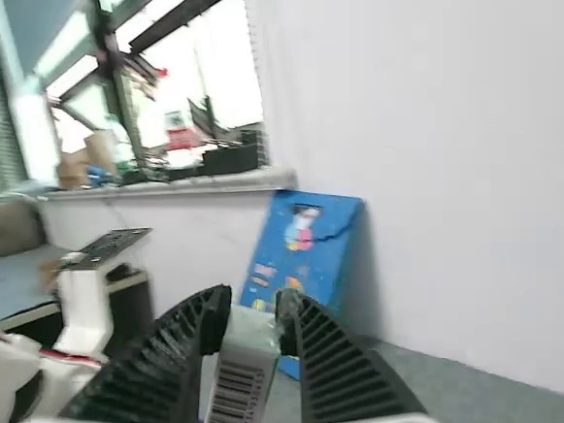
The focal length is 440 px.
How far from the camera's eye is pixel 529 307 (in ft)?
1.628

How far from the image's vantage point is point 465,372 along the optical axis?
0.555 metres

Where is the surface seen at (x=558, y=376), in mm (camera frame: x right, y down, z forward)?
(308, 184, 488)

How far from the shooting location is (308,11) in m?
0.649

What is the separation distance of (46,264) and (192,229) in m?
0.689

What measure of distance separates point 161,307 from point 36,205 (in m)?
1.701

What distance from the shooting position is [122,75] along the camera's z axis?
5.715 feet

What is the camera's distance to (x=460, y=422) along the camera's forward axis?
0.469m

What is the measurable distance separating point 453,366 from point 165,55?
52.53 inches

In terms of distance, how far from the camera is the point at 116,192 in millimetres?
1372

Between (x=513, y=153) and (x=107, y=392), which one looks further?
(x=513, y=153)

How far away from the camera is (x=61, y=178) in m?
1.987

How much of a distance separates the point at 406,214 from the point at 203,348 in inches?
20.50

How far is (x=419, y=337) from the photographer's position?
24.23 inches

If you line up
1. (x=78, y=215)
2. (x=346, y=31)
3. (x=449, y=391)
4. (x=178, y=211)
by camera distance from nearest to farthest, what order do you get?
(x=449, y=391)
(x=346, y=31)
(x=178, y=211)
(x=78, y=215)

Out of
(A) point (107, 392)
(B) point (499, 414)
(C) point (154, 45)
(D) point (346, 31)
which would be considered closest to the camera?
(A) point (107, 392)

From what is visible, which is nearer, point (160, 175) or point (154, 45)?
point (160, 175)

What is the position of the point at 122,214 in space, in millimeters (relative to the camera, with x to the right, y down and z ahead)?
(-515, 11, 1419)

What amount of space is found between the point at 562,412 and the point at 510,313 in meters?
0.111

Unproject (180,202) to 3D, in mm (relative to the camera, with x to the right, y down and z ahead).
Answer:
(-253, -23, 1084)

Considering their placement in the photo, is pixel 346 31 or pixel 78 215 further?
pixel 78 215

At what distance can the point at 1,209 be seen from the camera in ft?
8.246

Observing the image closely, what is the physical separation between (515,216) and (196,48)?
1.024 meters
